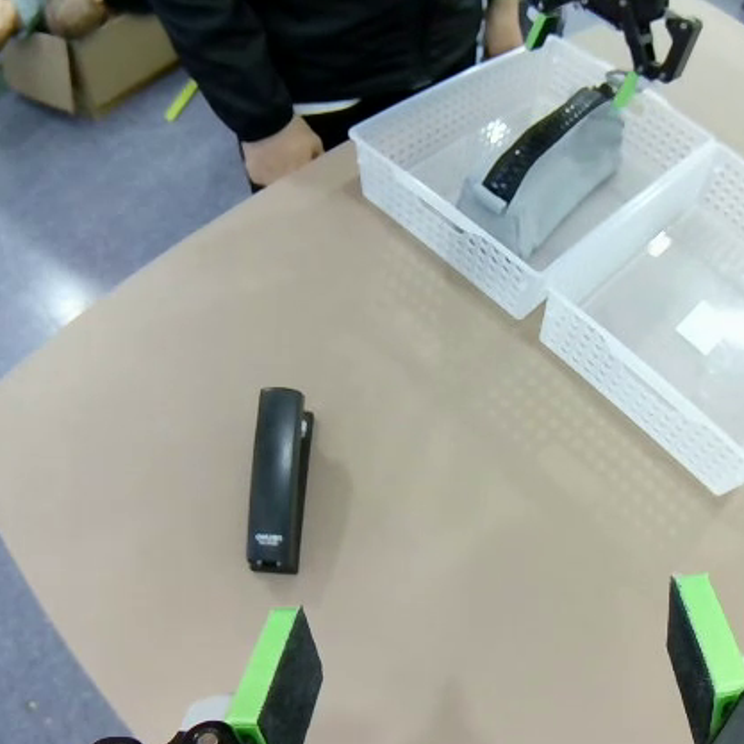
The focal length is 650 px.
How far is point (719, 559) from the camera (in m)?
0.454
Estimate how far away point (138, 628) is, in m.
0.391
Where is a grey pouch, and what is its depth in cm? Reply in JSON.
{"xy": [568, 154], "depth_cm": 53.8}
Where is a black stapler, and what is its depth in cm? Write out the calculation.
Pixel: (282, 445)
Edge pixels: (269, 572), (288, 389)
Apparent size = √((288 − 269)² + (572 − 389)²) = 184 px
True size ≈ 11.8 cm
Depth = focal length × true size ÷ apparent size = 650 × 11.8 ÷ 184 = 41.7 cm
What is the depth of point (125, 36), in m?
1.671
